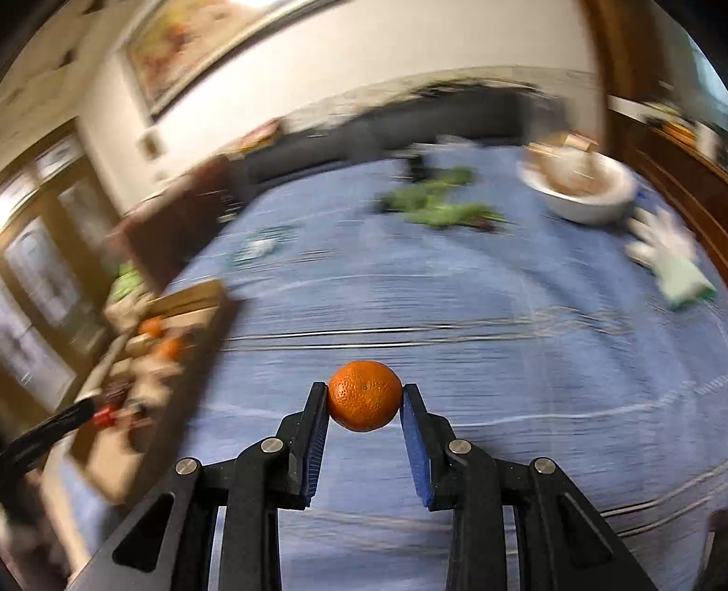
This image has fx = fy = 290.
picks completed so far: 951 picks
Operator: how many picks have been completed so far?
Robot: 951 picks
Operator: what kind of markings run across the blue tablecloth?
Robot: pale lines or stripes
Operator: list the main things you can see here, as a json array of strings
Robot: ["orange fruit", "black gripper", "blue tablecloth", "box of fruit", "green leafy items", "white bowl", "framed picture", "dark sofa"]
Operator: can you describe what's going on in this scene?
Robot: a black gripper is holding a round orange fruit over a table covered with a blue cloth. there's a box with more fruit on the left, and some green leafy things and a white bowl further back. behind the table is a dark sofa against a pale wall with a framed picture on it.
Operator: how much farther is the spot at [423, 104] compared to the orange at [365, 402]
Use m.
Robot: 1.00 m
